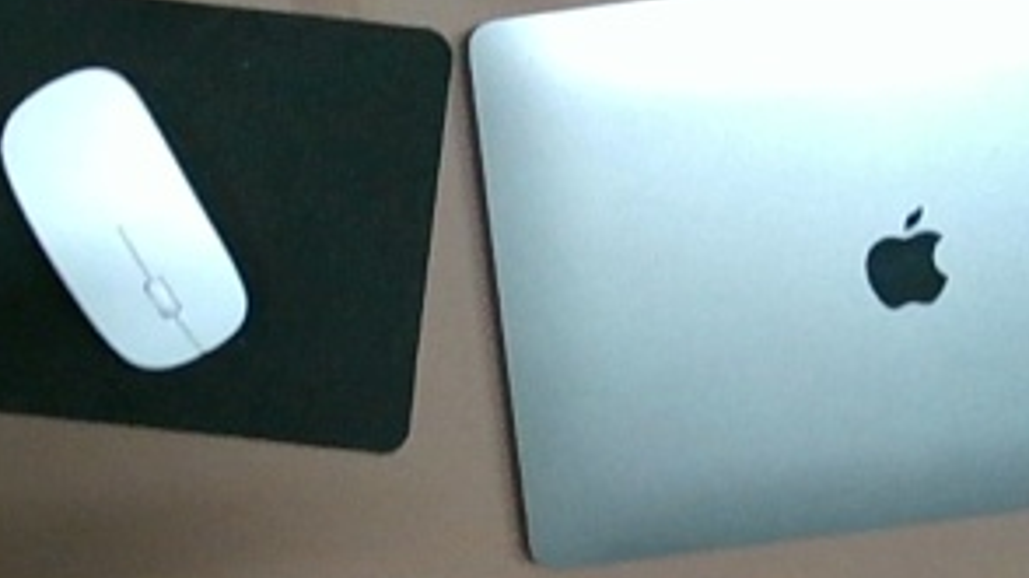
Would a coin placed midway between the white mouse and the silver-grey laptop be on the right of the silver-grey laptop in the photo? -> no
Would the white mouse be cut away before the middle if you cropped the photo bit by bit from its right side? -> no
Would someone be mistaken to describe the silver-grey laptop as smaller than the white mouse? -> yes
If someone blew on the silver-grey laptop from the side facing away from the middle of the photo, which way would it drift in the image, right or left? -> left
If the white mouse were tagged 'large' and the silver-grey laptop tagged 'small', would the tags be wrong? -> yes
